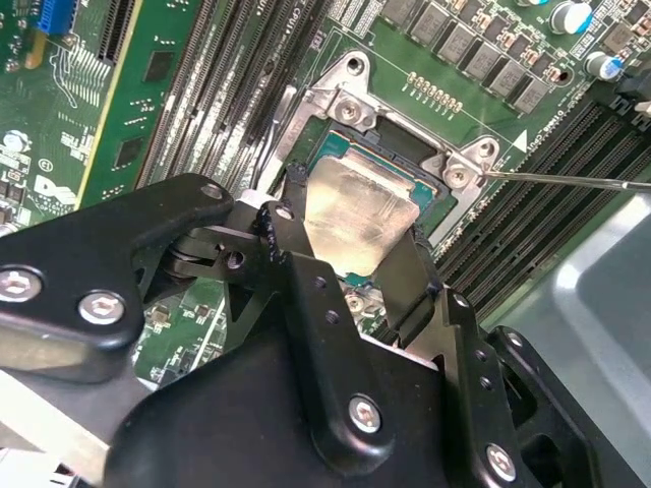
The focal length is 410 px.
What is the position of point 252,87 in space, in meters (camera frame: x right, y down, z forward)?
(-0.023, -0.051, 0.133)

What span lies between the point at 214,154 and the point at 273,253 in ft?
0.212

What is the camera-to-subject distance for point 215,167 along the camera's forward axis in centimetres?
14.8

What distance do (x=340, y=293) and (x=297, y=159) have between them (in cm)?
7.2

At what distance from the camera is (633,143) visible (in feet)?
0.464

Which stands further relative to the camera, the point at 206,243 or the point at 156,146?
the point at 156,146

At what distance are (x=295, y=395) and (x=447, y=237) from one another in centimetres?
11.6

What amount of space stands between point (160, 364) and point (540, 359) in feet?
0.587

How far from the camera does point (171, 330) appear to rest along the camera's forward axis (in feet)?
0.645

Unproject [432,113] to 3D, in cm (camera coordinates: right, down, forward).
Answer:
(3.8, -4.4, 13.8)

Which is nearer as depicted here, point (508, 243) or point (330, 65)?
point (330, 65)

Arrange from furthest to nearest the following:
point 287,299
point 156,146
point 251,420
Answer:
point 156,146 → point 287,299 → point 251,420

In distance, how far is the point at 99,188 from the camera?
0.126 metres

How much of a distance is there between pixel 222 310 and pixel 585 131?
0.164 m

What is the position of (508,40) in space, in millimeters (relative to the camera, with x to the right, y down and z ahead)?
(58, -64, 125)

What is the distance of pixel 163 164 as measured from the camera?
0.481 feet

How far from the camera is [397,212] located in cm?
14.7

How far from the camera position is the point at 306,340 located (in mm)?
71

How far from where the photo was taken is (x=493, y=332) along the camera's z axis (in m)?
0.112

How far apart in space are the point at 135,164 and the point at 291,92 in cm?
5.9

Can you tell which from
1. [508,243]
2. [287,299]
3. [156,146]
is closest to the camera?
[287,299]

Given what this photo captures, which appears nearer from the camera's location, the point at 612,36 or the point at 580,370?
the point at 612,36

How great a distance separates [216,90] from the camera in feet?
0.439
